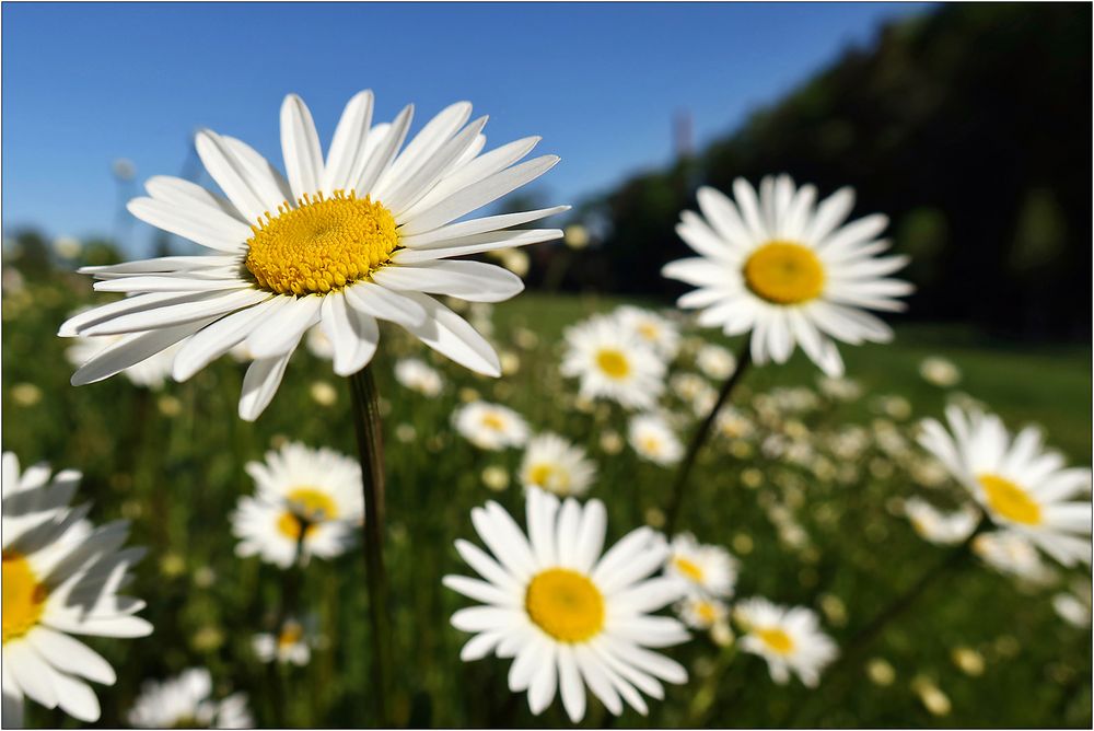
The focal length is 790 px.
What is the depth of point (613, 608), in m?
0.114
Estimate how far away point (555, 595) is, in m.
0.112
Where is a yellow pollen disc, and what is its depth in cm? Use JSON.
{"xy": [321, 244], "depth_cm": 8.0}
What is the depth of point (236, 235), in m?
0.091
